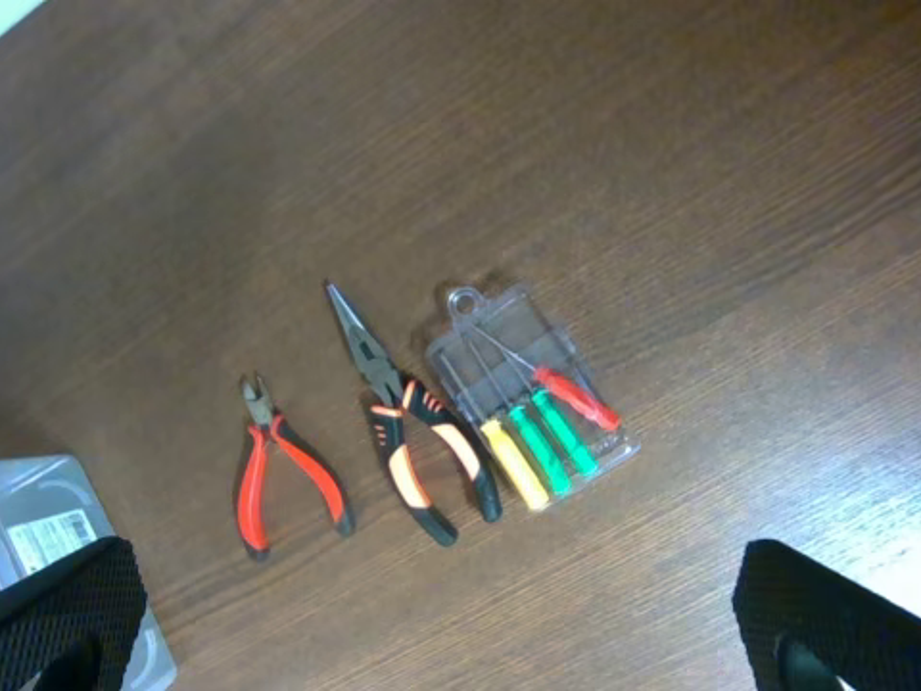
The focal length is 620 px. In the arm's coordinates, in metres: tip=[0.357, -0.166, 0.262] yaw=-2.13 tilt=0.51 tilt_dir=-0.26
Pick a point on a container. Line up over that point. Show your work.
Container: at (16, 505)
Going straight down, the gripper lands at: (511, 432)
Gap right in the picture ≈ -0.266 m
Gap up in the picture ≈ -0.041 m
Picture right, in the arm's axes = (cos(yaw), sin(yaw)) = (cos(-2.13), sin(-2.13)) = (-0.531, -0.848)
Picture up, in the arm's axes = (-sin(yaw), cos(yaw)) = (0.848, -0.531)
Move = gap right · picture right + gap up · picture up = -0.266 · (-0.531, -0.848) + (-0.041) · (0.848, -0.531) = (0.106, 0.247) m
Goal = tip + move = (0.357, -0.166) + (0.106, 0.247) = (0.463, 0.081) m
Length of the move = √(0.106² + 0.247²) = 0.269 m
Lined up already (within 0.02 m)? 0.269 ≥ 0.02, so no
